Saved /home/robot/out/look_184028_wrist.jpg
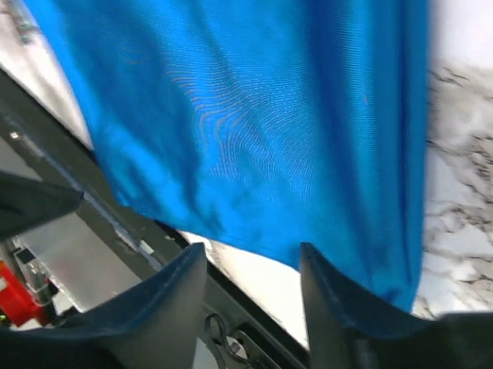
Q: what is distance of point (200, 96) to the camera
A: I'd say 19.5 cm.
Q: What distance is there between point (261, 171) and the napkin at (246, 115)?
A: Estimated: 3.1 cm.
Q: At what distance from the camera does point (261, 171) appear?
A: It's 19.5 cm away.
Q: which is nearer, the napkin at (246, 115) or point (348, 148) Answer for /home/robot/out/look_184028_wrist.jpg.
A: Point (348, 148), by the look of it.
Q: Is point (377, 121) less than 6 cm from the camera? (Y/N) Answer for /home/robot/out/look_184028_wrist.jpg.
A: N
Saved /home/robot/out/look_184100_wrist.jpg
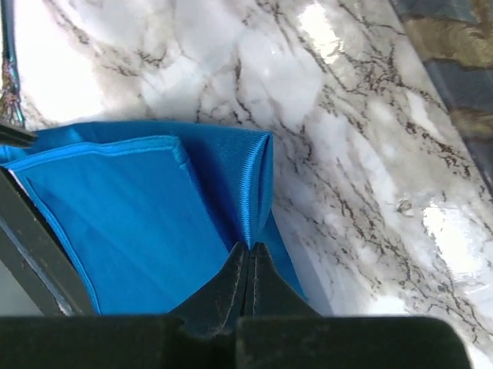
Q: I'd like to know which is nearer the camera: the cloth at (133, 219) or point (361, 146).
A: Closer: point (361, 146)
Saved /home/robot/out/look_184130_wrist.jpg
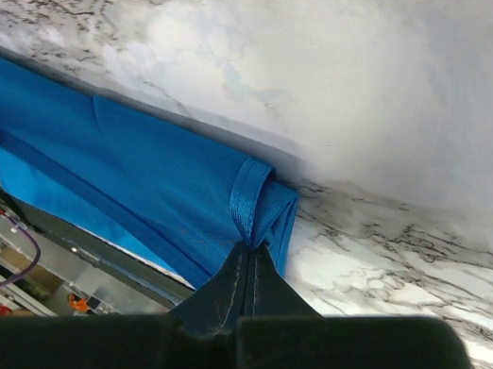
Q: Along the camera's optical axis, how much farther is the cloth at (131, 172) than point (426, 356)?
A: That's about 13.5 cm.
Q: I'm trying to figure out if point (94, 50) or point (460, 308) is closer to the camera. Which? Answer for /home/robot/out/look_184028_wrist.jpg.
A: point (460, 308)
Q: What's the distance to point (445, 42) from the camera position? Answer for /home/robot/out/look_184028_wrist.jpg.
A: About 11.3 cm.
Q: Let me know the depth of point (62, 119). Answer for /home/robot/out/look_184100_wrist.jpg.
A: Around 24.8 cm.
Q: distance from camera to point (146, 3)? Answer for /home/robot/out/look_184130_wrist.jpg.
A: I'd estimate 10.9 cm.
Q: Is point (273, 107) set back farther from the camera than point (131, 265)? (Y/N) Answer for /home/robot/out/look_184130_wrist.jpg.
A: N
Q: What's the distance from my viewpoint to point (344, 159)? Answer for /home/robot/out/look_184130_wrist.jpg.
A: Depth: 11.3 cm.
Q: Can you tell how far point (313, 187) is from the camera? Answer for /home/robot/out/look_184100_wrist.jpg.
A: About 16.8 cm.
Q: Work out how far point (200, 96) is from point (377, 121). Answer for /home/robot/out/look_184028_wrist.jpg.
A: I'd say 10.0 cm.
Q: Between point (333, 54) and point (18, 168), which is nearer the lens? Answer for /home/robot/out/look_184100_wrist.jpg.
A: The closer one is point (333, 54).
